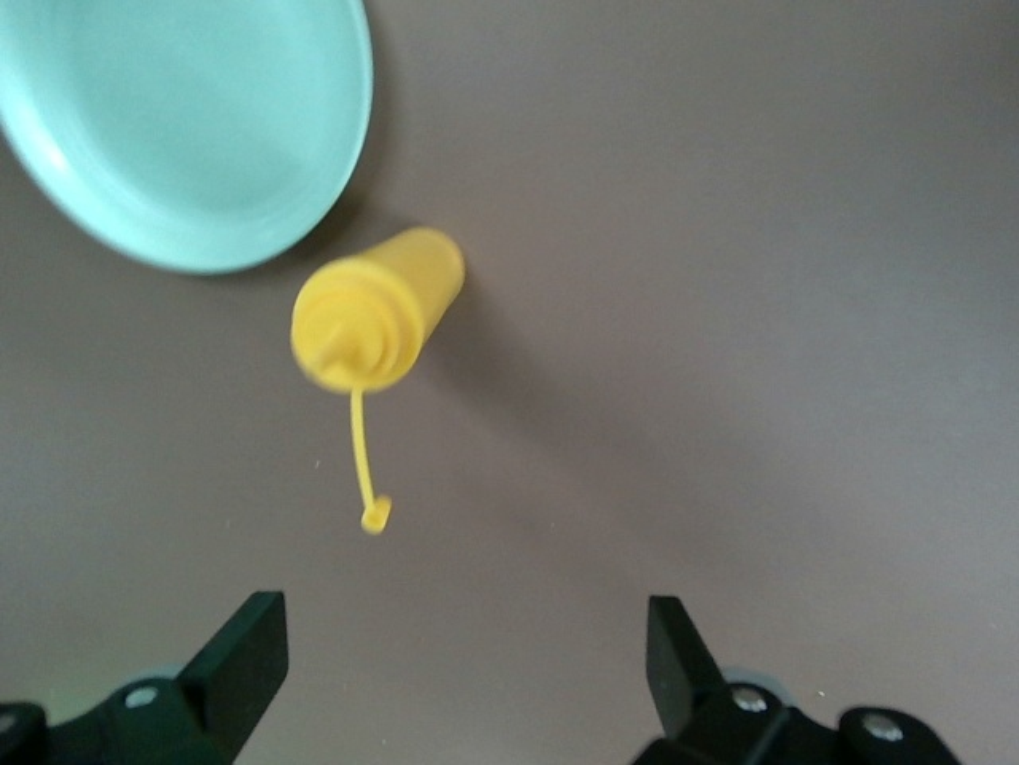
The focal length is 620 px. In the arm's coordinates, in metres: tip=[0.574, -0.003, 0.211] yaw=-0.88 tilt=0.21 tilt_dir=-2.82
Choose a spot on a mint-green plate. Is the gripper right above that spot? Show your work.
Mint-green plate: pixel (196, 128)
Going straight down, the gripper lands at: (518, 377)
Error right in the image ≈ -0.172 m
Error up in the image ≈ 0.141 m
Image right, in the arm's axes = (cos(yaw), sin(yaw)) = (cos(-0.88), sin(-0.88)) = (0.637, -0.771)
Image up, in the arm's axes = (-sin(yaw), cos(yaw)) = (0.771, 0.637)
Move = error right · image right + error up · image up = -0.172 · (0.637, -0.771) + 0.141 · (0.771, 0.637) = (-0.001, 0.222) m
Goal = tip + move = (0.574, -0.003) + (-0.001, 0.222) = (0.573, 0.219) m
Length of the move = √((-0.001)² + 0.222²) = 0.222 m
Lined up (within 0.02 m)? 0.222 ≥ 0.02, so no
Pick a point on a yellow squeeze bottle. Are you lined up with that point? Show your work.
Yellow squeeze bottle: pixel (370, 309)
Going straight down, the gripper lands at: (518, 377)
Error right in the image ≈ -0.040 m
Error up in the image ≈ 0.068 m
Image right, in the arm's axes = (cos(yaw), sin(yaw)) = (cos(-0.88), sin(-0.88)) = (0.637, -0.771)
Image up, in the arm's axes = (-sin(yaw), cos(yaw)) = (0.771, 0.637)
Move = error right · image right + error up · image up = -0.040 · (0.637, -0.771) + 0.068 · (0.771, 0.637) = (0.027, 0.074) m
Goal = tip + move = (0.574, -0.003) + (0.027, 0.074) = (0.601, 0.071) m
Length of the move = √(0.027² + 0.074²) = 0.079 m
Lined up (within 0.02 m)? 0.079 ≥ 0.02, so no
